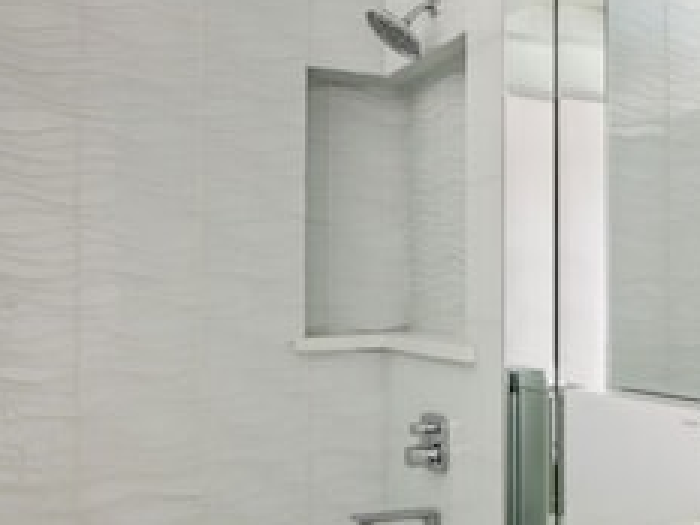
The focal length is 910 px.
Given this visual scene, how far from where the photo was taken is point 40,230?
2.80m

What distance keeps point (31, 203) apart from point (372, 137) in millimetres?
1043

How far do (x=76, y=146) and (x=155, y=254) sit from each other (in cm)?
36

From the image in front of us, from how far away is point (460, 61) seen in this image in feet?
9.30

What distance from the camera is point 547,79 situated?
2.30 metres

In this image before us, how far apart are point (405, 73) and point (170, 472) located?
142 cm

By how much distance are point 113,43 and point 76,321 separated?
79cm

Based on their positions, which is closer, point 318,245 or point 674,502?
point 674,502

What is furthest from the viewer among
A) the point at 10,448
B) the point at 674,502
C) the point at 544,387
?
the point at 10,448

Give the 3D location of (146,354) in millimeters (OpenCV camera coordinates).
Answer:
(-548, 268, 2876)

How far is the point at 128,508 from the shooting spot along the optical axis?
284 centimetres

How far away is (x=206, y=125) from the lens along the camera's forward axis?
2951mm

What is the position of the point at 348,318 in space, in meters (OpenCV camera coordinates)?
(0.01, 0.19, 3.15)

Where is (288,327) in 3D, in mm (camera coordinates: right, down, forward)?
(-167, 204, 2999)

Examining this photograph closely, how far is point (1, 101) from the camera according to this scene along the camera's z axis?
9.16 ft

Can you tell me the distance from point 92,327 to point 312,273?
674 mm

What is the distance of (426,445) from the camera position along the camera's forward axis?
2.67 m

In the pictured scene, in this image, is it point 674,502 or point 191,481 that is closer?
point 674,502

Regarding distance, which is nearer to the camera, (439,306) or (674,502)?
(674,502)

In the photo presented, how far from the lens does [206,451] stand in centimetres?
291

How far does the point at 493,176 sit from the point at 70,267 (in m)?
1.21

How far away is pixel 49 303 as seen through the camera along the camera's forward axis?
9.20ft

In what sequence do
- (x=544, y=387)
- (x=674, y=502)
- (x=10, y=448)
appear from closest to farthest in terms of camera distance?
(x=674, y=502)
(x=544, y=387)
(x=10, y=448)
